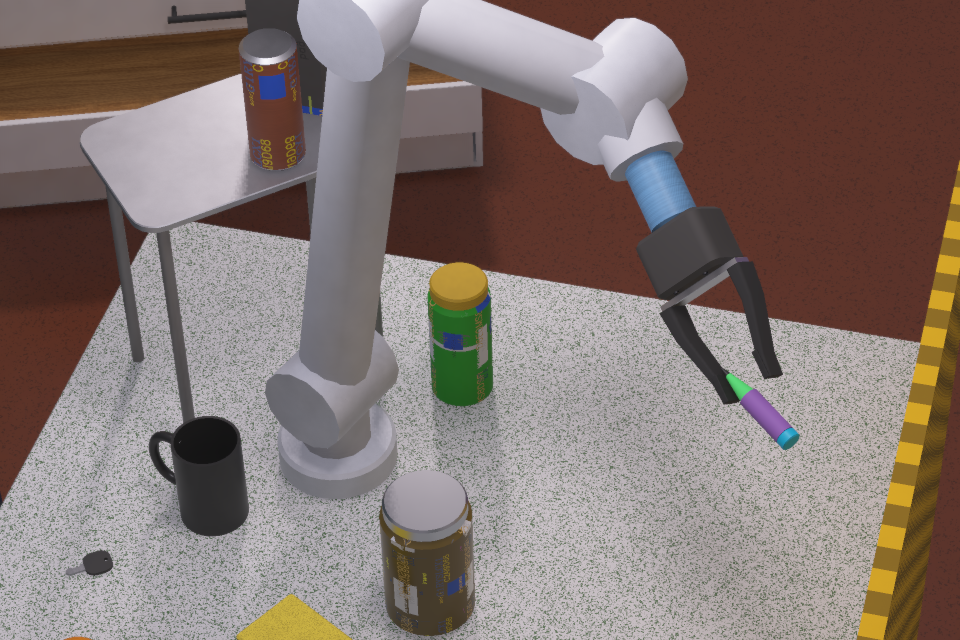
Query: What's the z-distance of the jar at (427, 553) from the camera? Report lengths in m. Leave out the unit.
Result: 2.38
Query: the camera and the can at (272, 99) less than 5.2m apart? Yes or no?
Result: yes
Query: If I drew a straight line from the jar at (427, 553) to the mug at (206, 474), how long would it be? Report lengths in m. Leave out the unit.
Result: 0.25
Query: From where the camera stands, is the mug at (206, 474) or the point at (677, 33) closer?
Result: mug at (206, 474)
